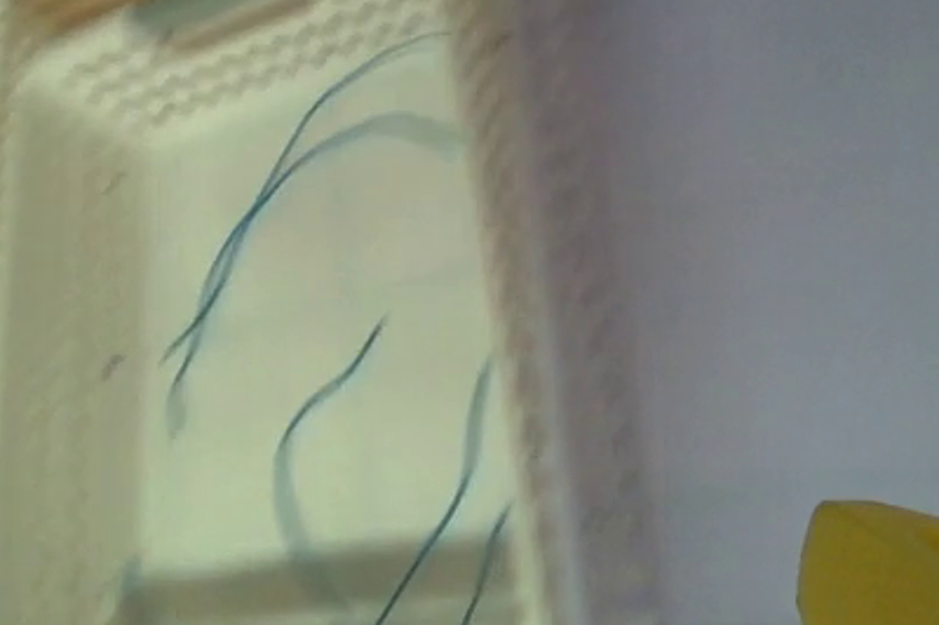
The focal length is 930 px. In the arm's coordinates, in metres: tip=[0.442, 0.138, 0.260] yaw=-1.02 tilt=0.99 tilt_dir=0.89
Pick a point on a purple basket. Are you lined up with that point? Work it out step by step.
Purple basket: at (858, 179)
Going straight down, the gripper lands at: (738, 620)
Error right in the image ≈ 0.063 m
Error up in the image ≈ 0.137 m
Image right, in the arm's axes = (cos(yaw), sin(yaw)) = (cos(-1.02), sin(-1.02)) = (0.523, -0.852)
Image up, in the arm's axes = (-sin(yaw), cos(yaw)) = (0.852, 0.523)
Move = error right × image right + error up × image up = 0.063 × (0.523, -0.852) + 0.137 × (0.852, 0.523) = (0.150, 0.018) m
Target = tip + move = (0.442, 0.138) + (0.150, 0.018) = (0.592, 0.156) m
Distance to move = √(0.150² + 0.018²) = 0.151 m
Lined up (within 0.02 m)? 0.151 ≥ 0.02, so no
